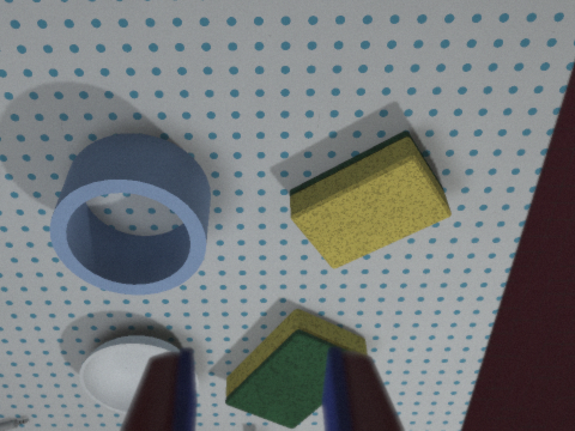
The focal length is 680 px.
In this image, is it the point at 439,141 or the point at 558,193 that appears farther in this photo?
the point at 558,193

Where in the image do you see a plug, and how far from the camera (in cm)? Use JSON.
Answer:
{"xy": [5, 425], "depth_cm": 61.2}

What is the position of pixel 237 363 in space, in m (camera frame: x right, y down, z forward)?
(-0.042, 0.124, 0.571)

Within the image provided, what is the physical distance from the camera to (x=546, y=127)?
16.89 inches

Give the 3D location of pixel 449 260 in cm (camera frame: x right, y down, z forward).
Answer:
(11.8, 3.3, 50.1)

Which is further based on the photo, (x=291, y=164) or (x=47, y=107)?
(x=291, y=164)

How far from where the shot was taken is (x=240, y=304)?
525mm

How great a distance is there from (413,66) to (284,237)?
0.152 meters

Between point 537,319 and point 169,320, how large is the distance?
139.3 centimetres

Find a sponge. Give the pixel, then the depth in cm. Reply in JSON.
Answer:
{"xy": [369, 201], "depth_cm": 42.5}

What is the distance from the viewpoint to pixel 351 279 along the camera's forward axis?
0.511 metres

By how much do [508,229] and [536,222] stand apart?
110.0 centimetres

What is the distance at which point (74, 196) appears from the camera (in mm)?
392

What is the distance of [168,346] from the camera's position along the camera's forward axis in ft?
1.719

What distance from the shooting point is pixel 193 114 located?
41.5 centimetres

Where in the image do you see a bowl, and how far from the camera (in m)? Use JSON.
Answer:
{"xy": [120, 369], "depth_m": 0.566}

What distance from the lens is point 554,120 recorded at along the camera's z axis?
42.6 centimetres

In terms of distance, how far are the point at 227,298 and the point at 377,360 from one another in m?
0.145

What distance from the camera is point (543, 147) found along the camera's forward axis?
439 millimetres

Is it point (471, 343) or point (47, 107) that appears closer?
point (47, 107)
